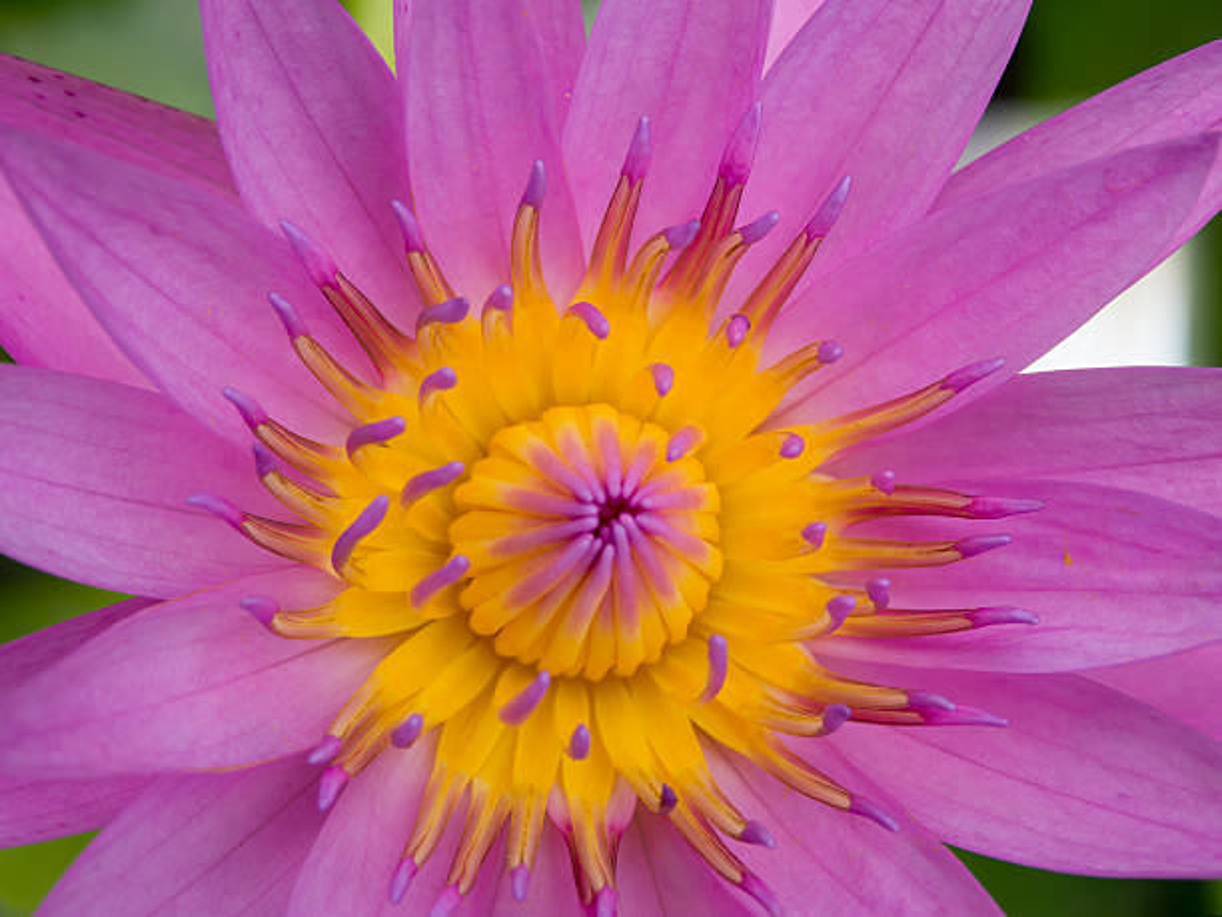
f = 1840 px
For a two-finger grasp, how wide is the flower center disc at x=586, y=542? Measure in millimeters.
18 mm

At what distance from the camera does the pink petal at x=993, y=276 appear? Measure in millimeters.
125 mm

